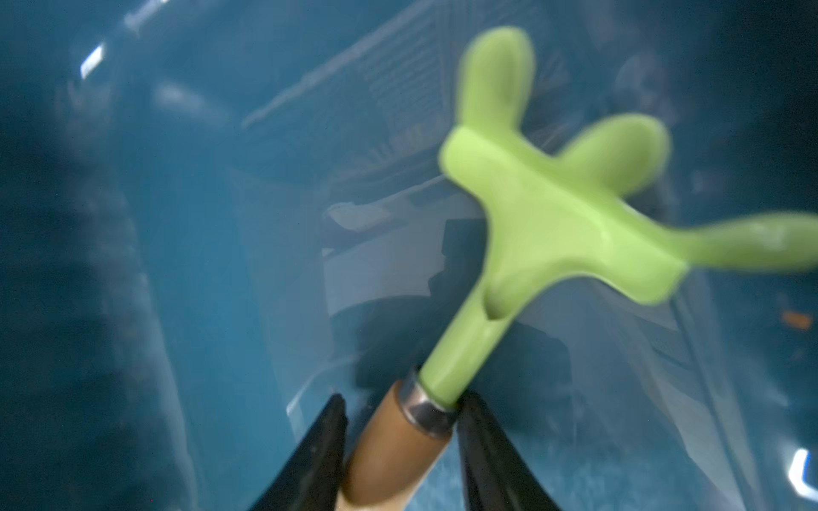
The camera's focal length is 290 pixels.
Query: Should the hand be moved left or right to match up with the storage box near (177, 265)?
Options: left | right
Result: left
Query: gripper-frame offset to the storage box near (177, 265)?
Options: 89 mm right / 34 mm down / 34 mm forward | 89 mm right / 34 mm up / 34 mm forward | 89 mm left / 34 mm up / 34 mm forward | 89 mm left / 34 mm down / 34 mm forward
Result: 89 mm left / 34 mm up / 34 mm forward
